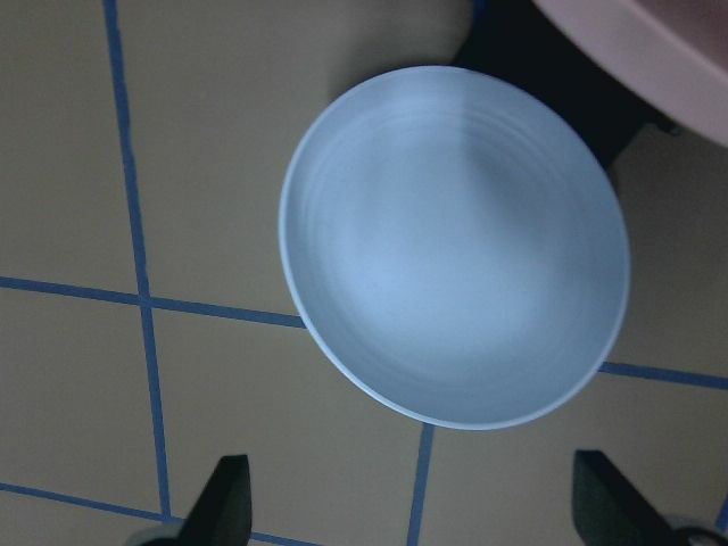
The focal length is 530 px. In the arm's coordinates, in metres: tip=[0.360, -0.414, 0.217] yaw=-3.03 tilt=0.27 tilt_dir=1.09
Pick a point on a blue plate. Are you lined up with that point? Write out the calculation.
Blue plate: pixel (454, 245)
Going straight down, the gripper lands at: (433, 257)
Offset right in the picture ≈ 0.014 m
Offset up in the picture ≈ 0.008 m
Picture right, in the arm's axes = (cos(yaw), sin(yaw)) = (cos(-3.03), sin(-3.03)) = (-0.994, -0.111)
Picture up, in the arm's axes = (-sin(yaw), cos(yaw)) = (0.111, -0.994)
Move = offset right × picture right + offset up × picture up = 0.014 × (-0.994, -0.111) + 0.008 × (0.111, -0.994) = (-0.013, -0.010) m
Target = tip + move = (0.360, -0.414) + (-0.013, -0.010) = (0.347, -0.424) m
Length of the move = √((-0.013)² + (-0.010)²) = 0.016 m
Lined up (within 0.02 m)? 0.016 < 0.02, so yes
